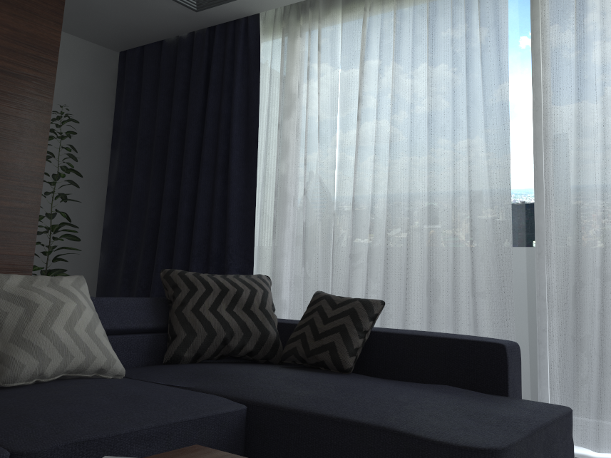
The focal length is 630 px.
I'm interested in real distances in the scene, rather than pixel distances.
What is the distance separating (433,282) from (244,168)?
5.21 feet

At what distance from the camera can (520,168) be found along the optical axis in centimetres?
334

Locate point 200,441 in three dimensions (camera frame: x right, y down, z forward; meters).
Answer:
(-0.32, 0.64, 2.00)

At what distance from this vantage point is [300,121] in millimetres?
4130

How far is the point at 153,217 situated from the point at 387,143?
78.1 inches

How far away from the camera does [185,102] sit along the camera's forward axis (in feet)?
15.6

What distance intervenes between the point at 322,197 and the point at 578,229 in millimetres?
1568

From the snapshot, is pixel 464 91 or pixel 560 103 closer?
pixel 560 103

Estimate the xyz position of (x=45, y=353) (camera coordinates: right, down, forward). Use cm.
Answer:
(-91, 43, 227)

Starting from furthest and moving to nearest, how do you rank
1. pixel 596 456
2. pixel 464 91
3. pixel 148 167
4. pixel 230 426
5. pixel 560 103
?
1. pixel 148 167
2. pixel 464 91
3. pixel 560 103
4. pixel 596 456
5. pixel 230 426

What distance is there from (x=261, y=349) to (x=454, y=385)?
3.03ft

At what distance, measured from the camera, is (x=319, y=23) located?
4.07 meters

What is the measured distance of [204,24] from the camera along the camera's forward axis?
15.0 ft

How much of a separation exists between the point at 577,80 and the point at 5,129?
3.00 meters

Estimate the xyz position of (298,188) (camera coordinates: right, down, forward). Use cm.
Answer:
(-5, -26, 409)

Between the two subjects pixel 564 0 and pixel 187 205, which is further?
pixel 187 205

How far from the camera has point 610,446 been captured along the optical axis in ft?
9.44

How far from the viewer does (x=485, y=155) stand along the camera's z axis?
335 centimetres

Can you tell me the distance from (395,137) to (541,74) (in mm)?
874

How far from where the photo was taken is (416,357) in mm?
2792

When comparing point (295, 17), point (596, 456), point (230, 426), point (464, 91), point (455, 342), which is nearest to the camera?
point (230, 426)

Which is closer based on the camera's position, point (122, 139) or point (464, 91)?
point (464, 91)

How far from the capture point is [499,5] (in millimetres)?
3362
